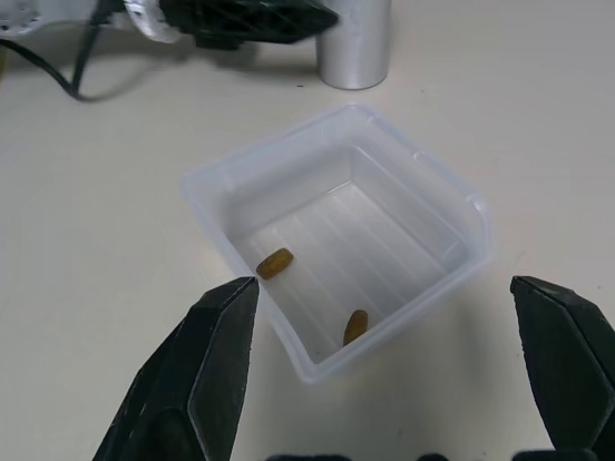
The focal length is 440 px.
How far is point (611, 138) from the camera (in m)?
0.25
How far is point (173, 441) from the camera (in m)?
0.08
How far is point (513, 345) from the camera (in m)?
0.17
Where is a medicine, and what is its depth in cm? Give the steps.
Pixel: (358, 325)
Edge pixels: (352, 341), (363, 309)
Span in the image = √((363 − 352)² + (341 − 309)²) = 34 px
Real span ≈ 1.4 cm
Depth = focal length × real span / span in the image = 440 × 1.4 / 34 = 18.1 cm
